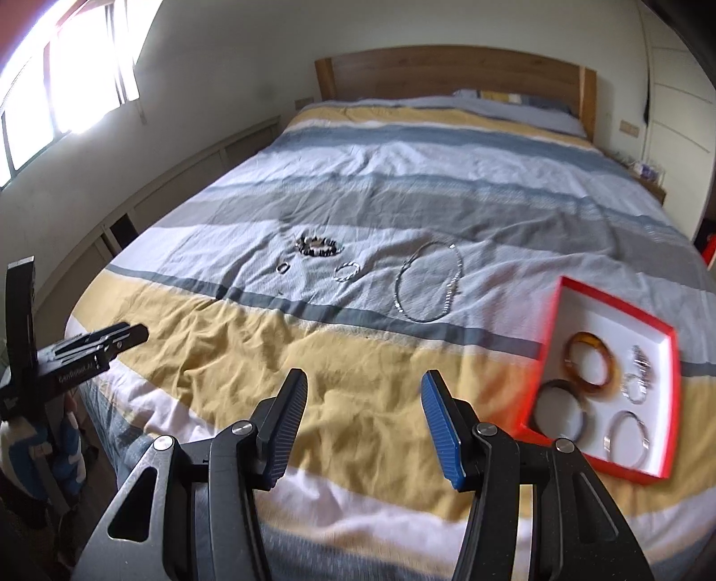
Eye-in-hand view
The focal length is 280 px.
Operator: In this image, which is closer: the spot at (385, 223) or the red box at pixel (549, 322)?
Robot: red box at pixel (549, 322)
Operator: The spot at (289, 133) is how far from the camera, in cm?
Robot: 120.9
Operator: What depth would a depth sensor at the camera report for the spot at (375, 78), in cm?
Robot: 135.1
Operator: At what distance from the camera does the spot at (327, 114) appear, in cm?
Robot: 124.1
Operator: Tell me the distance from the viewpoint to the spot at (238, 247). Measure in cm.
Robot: 47.8
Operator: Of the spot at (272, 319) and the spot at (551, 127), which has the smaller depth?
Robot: spot at (272, 319)
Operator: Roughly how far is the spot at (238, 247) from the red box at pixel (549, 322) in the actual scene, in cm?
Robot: 51.3
